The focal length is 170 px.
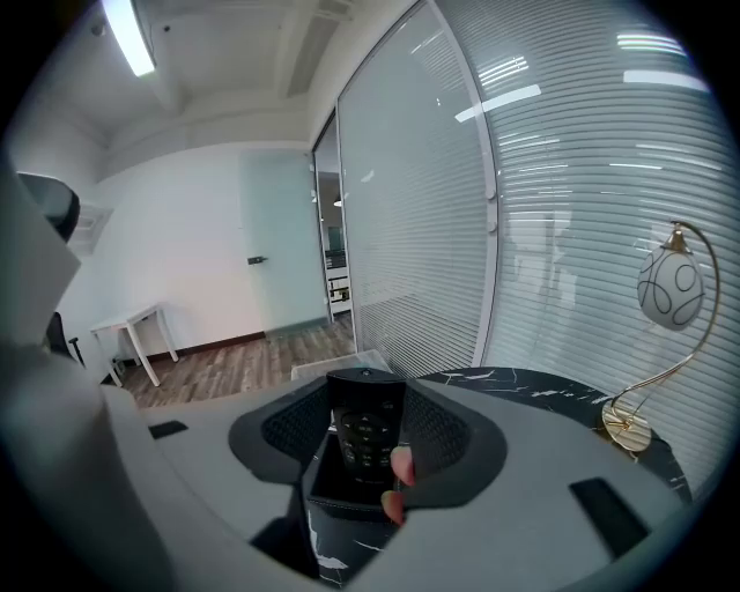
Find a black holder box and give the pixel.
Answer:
[348,491]

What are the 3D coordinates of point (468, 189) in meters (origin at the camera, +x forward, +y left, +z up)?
(0.478, -0.318, 0.342)

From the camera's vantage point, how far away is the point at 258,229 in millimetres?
1726

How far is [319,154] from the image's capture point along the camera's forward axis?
179.2 centimetres

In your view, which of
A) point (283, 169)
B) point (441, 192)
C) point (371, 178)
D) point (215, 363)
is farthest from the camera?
point (283, 169)

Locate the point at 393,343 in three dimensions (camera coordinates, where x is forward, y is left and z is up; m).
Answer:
(1.086, -0.142, -0.322)

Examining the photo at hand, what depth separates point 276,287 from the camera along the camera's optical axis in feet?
6.44

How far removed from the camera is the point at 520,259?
0.40 metres

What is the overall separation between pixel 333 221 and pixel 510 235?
2298mm

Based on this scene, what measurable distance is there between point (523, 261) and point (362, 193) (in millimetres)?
958

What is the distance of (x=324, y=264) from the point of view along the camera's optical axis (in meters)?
2.22

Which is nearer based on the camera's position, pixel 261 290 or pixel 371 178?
pixel 371 178

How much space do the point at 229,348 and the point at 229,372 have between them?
53.1cm

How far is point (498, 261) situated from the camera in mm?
460

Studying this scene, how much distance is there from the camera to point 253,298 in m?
1.86

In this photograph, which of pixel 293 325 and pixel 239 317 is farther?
pixel 293 325

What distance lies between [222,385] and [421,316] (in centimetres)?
178.7

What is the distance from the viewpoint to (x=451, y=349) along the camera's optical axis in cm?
68.9

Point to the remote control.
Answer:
(368, 431)
